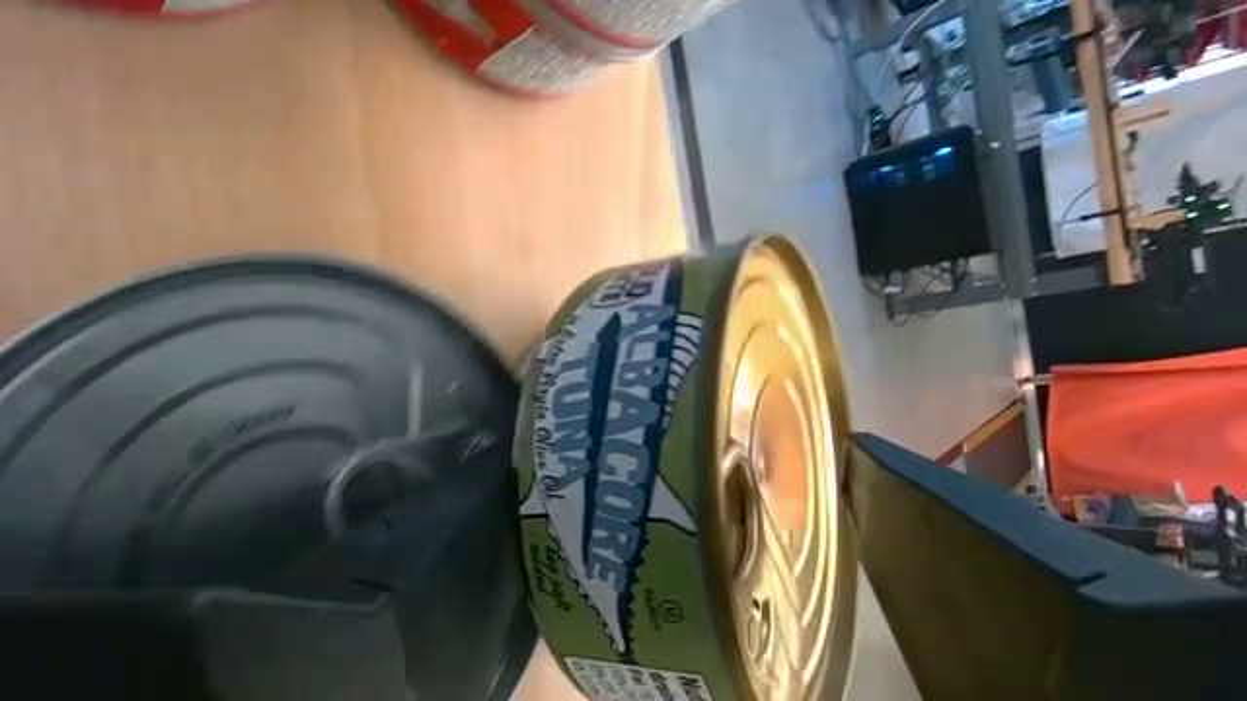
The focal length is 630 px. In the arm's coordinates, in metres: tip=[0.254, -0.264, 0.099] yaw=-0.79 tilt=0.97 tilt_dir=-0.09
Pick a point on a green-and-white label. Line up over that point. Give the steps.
Green-and-white label: at (686, 495)
Spot straight below the gripper: (495, 462)
Error right in the image ≈ -0.025 m, ignoring height (the point only appears right of the landing spot because of the viewpoint)
Error up in the image ≈ -0.006 m
Image right, in the arm's axes = (cos(yaw), sin(yaw)) = (cos(-0.79), sin(-0.79)) = (0.704, -0.710)
Image up, in the arm's axes = (-sin(yaw), cos(yaw)) = (0.710, 0.704)
Move = error right × image right + error up × image up = -0.025 × (0.704, -0.710) + (-0.006) × (0.710, 0.704) = (-0.022, 0.014) m
New position = tip + move = (0.254, -0.264) + (-0.022, 0.014) = (0.232, -0.250) m
Length of the move = √((-0.022)² + 0.014²) = 0.026 m
Lined up before moving (within 0.02 m)? 0.026 ≥ 0.02, so no
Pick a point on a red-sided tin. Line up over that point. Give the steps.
Red-sided tin: at (536, 39)
Spot straight below the gripper: (495, 462)
Error right in the image ≈ -0.012 m, ignoring height (the point only appears right of the landing spot because of the viewpoint)
Error up in the image ≈ 0.093 m
Image right, in the arm's axes = (cos(yaw), sin(yaw)) = (cos(-0.79), sin(-0.79)) = (0.704, -0.710)
Image up, in the arm's axes = (-sin(yaw), cos(yaw)) = (0.710, 0.704)
Move = error right × image right + error up × image up = -0.012 × (0.704, -0.710) + 0.093 × (0.710, 0.704) = (0.058, 0.074) m
New position = tip + move = (0.254, -0.264) + (0.058, 0.074) = (0.312, -0.190) m
Length of the move = √(0.058² + 0.074²) = 0.094 m
Lined up before moving (within 0.02 m)? 0.094 ≥ 0.02, so no
